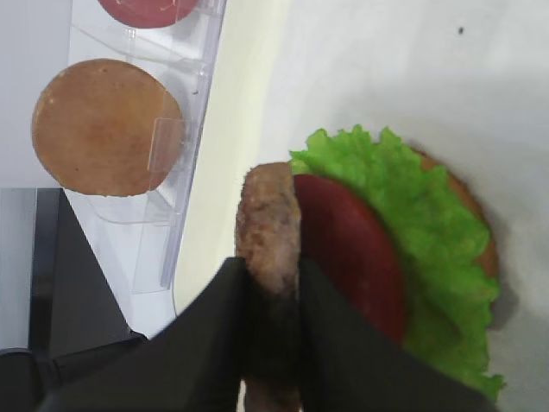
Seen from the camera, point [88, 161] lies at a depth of 28.2 centimetres.
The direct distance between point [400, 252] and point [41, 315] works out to 85.6 centimetres.
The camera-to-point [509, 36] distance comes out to 13.1 centimetres.
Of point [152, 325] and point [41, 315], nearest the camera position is point [152, 325].
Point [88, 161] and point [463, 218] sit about 24.2 centimetres from each other.
